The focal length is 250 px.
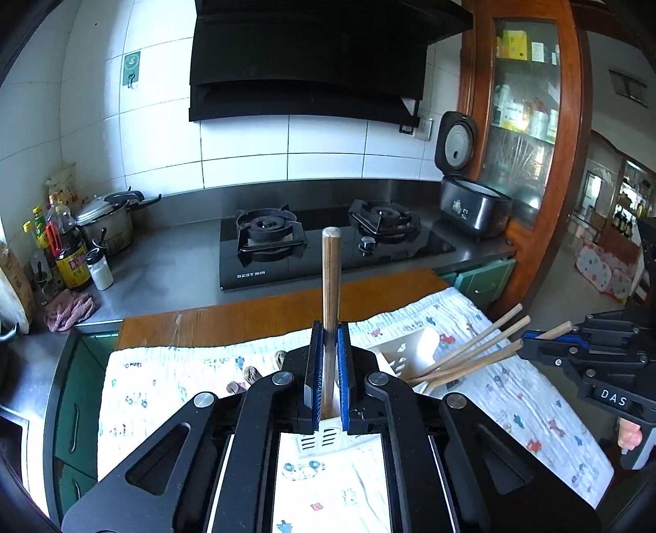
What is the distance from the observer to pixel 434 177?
3.904 feet

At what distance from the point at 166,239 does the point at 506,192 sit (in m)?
1.448

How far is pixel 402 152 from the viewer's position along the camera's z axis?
3.454 ft

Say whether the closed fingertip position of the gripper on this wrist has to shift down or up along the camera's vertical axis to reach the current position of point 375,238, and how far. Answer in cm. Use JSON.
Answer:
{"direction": "up", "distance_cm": 12.1}

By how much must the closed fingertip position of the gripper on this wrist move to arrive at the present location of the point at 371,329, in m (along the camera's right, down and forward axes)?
(0.075, 0.085, 0.330)

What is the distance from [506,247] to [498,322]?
0.880m

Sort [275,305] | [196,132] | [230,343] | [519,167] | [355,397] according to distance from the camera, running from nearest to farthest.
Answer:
[355,397]
[230,343]
[275,305]
[196,132]
[519,167]

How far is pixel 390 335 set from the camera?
0.450 meters

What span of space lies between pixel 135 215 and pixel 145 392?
74.6cm

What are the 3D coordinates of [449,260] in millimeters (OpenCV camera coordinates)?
(376, -14, 746)

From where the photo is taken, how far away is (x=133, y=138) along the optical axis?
0.616m

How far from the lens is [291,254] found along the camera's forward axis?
70.1cm

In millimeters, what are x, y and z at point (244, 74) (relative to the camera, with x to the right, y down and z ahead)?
(-273, -600, 597)

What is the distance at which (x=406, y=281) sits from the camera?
61.4 centimetres

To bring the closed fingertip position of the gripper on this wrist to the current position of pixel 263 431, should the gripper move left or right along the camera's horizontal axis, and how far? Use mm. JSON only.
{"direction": "left", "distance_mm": 17}

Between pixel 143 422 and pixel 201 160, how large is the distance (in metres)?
0.842

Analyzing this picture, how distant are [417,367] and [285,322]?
0.878ft

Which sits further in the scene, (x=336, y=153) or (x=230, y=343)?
(x=336, y=153)

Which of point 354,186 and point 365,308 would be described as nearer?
point 365,308

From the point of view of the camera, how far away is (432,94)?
928 millimetres

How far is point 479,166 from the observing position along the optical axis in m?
1.029

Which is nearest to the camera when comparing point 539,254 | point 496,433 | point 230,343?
point 496,433

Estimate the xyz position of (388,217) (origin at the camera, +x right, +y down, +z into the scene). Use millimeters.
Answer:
(198, -165, 854)

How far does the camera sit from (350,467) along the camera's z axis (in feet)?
0.799

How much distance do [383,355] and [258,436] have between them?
9.41 inches

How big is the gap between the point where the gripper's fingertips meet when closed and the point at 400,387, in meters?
0.064
